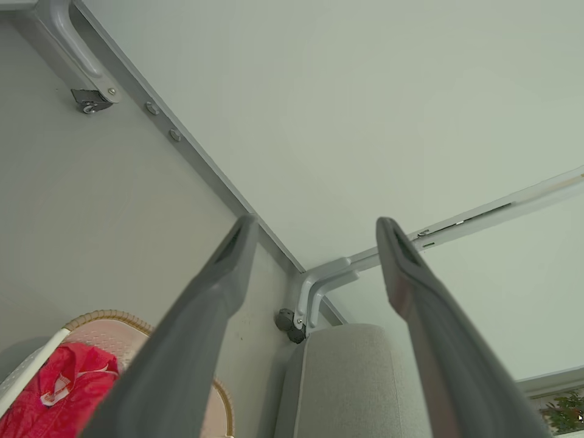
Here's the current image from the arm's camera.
<question>What's the distance from my viewpoint to the spot at pixel column 350, row 315? (in m) Reply in plain English.</question>
<answer>About 1.119m.</answer>
<question>Of the spot at pixel column 70, row 266 and the spot at pixel column 465, row 84, is the latter farther from the camera? Yes or no?</question>
<answer>Yes.</answer>
<question>Depth reading at the spot at pixel column 135, row 126? (in m) Reply in plain English.</question>
<answer>Somewhere near 0.736m.</answer>
<question>Give the depth of the spot at pixel column 471, row 36 relative to the camera. (in m) Reply in plain English.</question>
<answer>Maybe 0.562m.</answer>
<question>distance camera the spot at pixel column 288, row 392
(in m) Reply in plain English.</question>
<answer>Roughly 0.716m from the viewpoint.</answer>
<question>Estimate depth: the spot at pixel column 442, row 300. (in m) Reply in plain English.</question>
<answer>0.072m or so.</answer>
